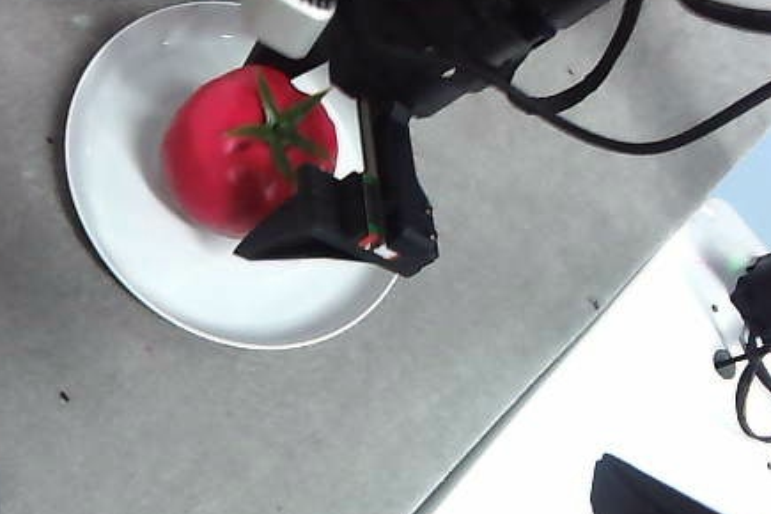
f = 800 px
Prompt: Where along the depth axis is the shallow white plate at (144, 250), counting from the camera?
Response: Roughly 388mm.

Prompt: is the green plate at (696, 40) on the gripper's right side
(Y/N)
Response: Can't see any green plate.

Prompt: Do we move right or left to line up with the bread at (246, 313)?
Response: No bread in this image.

